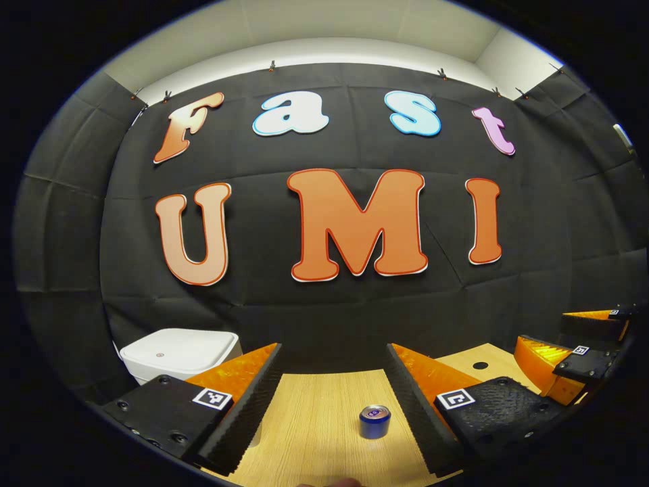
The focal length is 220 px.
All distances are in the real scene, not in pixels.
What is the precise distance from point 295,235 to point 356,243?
0.538ft

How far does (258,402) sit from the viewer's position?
0.08 metres

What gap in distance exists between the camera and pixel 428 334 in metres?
0.56

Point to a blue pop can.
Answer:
(376, 420)

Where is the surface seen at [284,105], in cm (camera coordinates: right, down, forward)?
(-14.9, -57.0, 62.8)

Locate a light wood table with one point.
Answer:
(306, 420)

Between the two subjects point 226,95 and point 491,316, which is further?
point 226,95

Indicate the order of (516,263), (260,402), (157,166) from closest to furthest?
(260,402), (516,263), (157,166)

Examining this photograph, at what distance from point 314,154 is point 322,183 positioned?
0.387 ft

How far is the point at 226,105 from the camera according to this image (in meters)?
0.65

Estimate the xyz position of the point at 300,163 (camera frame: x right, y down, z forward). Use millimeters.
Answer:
(-71, -265, 590)

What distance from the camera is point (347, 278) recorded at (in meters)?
0.57

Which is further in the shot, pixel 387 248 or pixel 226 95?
pixel 226 95

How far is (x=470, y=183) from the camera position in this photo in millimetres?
555

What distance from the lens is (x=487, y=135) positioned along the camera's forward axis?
55.3cm

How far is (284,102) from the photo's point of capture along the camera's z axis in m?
0.63

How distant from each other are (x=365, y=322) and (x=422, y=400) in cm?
54.3

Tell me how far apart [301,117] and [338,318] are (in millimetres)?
730

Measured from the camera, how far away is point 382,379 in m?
0.55
